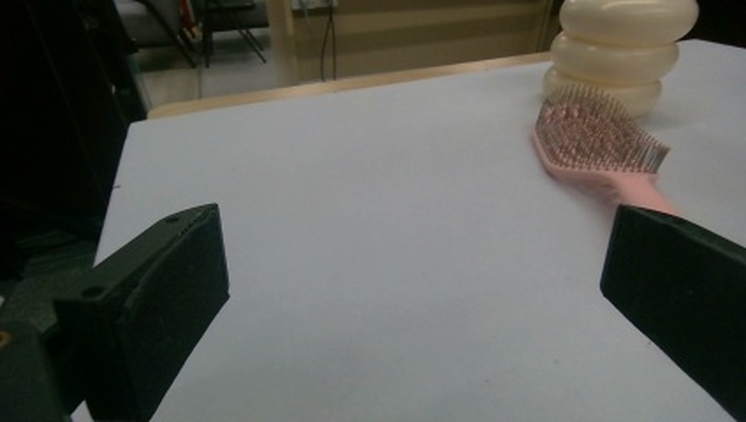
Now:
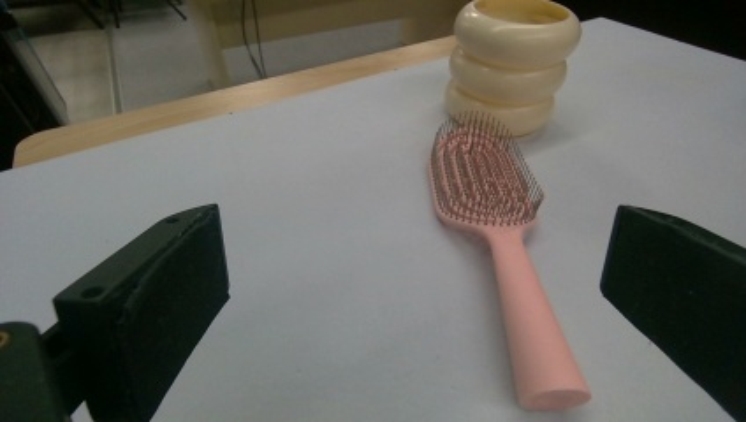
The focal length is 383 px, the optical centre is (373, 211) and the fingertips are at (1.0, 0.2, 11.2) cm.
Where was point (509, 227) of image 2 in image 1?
[633, 173]
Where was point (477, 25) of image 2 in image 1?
[586, 5]
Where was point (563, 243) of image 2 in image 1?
[690, 202]
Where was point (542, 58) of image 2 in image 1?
[655, 35]
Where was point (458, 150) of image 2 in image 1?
[564, 120]
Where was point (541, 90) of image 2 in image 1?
[650, 70]
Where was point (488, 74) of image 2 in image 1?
[595, 53]
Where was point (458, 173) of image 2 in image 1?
[567, 136]
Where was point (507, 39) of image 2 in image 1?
[619, 14]
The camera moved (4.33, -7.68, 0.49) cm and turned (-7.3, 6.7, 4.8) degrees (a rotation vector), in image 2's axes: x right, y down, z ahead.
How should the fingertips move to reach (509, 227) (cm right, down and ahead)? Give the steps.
In image 1: (633, 173)
Lens distortion: small
Corrected for the turn = (633, 173) rotated by (7.3, -6.7, -4.8) degrees = (571, 108)
Parallax in y = 108 - 227 = -119 px
Pixels from centre = 108 - 211 = -103 px
Depth = (focal length * move down - pixels from centre * move ahead) / parallax = (383 * (-7.68) - (-103) * 0.49) / (-119) = (-2941.44 - (-50.47)) / (-119) = -2890.97 / (-119) = 24.3 cm
Right of the camera = (x - centre x) * depth / focal length = (509 - 373) * 24.3 / 383 = 8.6 cm
Down from the camera = (y - centre y) * depth / focal length = (227 - 211) * 24.3 / 383 = 1.0 cm
From the fingertips = (right, down, depth) - fingertips = (8.6, 1.0, 24.3) - (1.0, 0.2, 11.2) = (7.6, 0.8, 13.1) cm
Is that point where the fingertips would close? no
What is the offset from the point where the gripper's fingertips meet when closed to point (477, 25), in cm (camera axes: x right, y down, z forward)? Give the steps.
In image 1: (586, 5)
Lens distortion: small
Corrected for the turn = (586, 5) rotated by (7.3, -6.7, -4.8) degrees = (525, -65)
Parallax in y = -65 - 25 = -90 px
Pixels from centre = -65 - 211 = -276 px
Depth = (focal length * move down - pixels from centre * move ahead) / parallax = (383 * (-7.68) - (-276) * 0.49) / (-90) = (-2941.44 - (-135.24)) / (-90) = -2806.2 / (-90) = 31.2 cm
Right of the camera = (x - centre x) * depth / focal length = (477 - 373) * 31.2 / 383 = 8.5 cm
Down from the camera = (y - centre y) * depth / focal length = (25 - 211) * 31.2 / 383 = -15.2 cm
From the fingertips = (right, down, depth) - fingertips = (8.5, -15.2, 31.2) - (1.0, 0.2, 11.2) = (7.5, -15.4, 20.0) cm
Is that point where the fingertips would close? no
